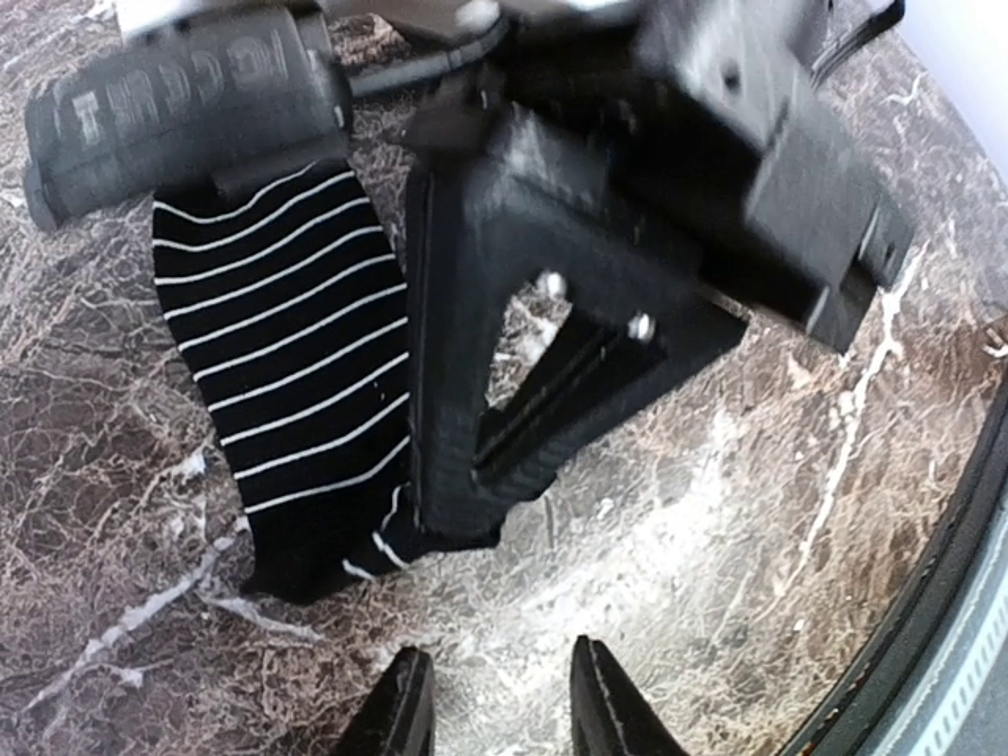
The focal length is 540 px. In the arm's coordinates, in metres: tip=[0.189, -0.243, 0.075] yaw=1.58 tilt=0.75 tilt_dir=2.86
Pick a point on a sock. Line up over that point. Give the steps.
Sock: at (300, 378)
Where the gripper would land: (442, 616)
Gap right in the image ~ -0.045 m
Gap up in the image ~ 0.070 m
Image right, in the arm's axes = (cos(yaw), sin(yaw)) = (cos(1.58), sin(1.58)) = (-0.009, 1.000)
Image up, in the arm's axes = (-sin(yaw), cos(yaw)) = (-1.000, -0.009)
Move = gap right * image right + gap up * image up = -0.045 * (-0.009, 1.000) + 0.070 * (-1.000, -0.009) = (-0.070, -0.046) m
Goal = tip + move = (0.189, -0.243) + (-0.070, -0.046) = (0.119, -0.289) m
Length of the move = sqrt((-0.070)**2 + (-0.046)**2) = 0.084 m
Lined up to begin with (within 0.02 m)? 0.084 >= 0.02, so no
